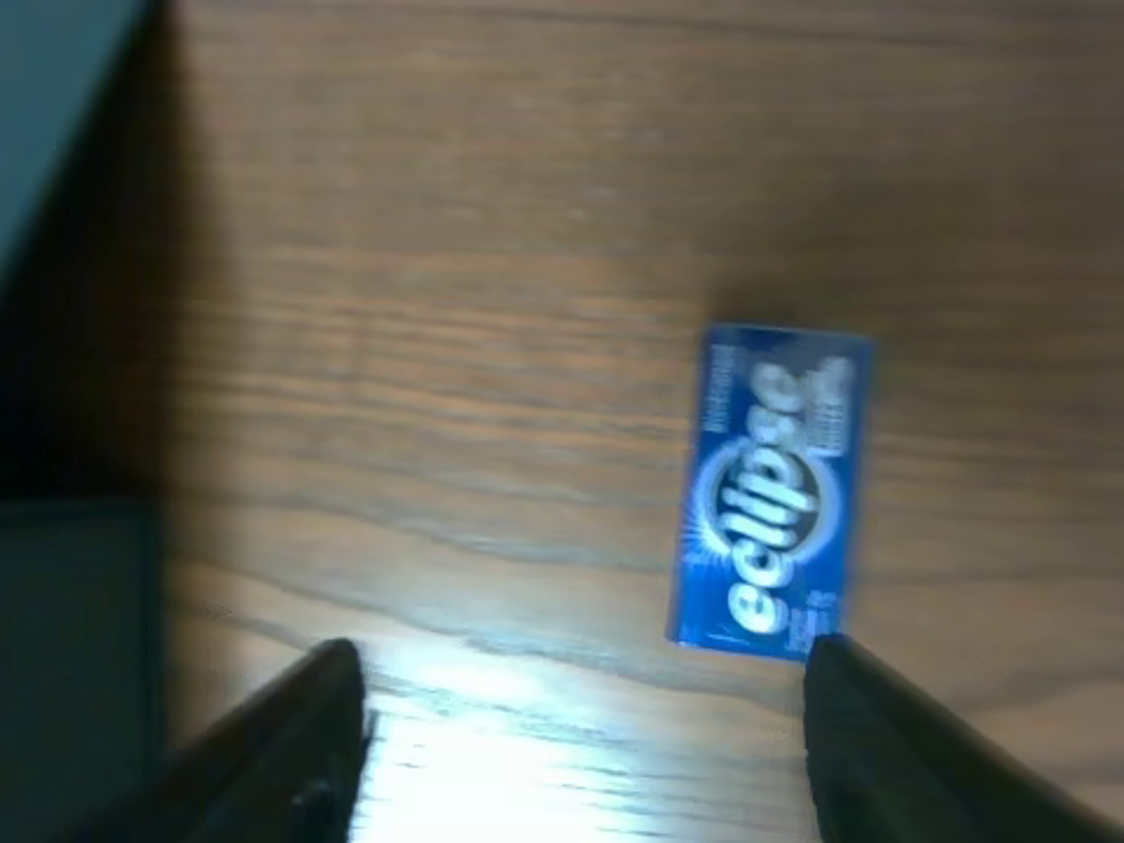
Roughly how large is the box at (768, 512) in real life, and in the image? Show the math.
Actual span ≈ 7.5 cm
Opposite edges: (754, 653), (788, 332)
Apparent span = sqrt((788 - 754)^2 + (653 - 332)^2) = 323 px
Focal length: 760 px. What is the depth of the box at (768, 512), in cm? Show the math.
Depth = focal length * actual span / apparent span = 760 * 7.5 / 323 = 17.6 cm
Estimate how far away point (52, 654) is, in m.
0.191
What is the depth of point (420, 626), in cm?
21.2
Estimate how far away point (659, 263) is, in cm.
20.5
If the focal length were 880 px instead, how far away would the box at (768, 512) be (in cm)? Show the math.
Depth = focal length * actual span / apparent span = 880 * 7.5 / 323 = 20.4 cm
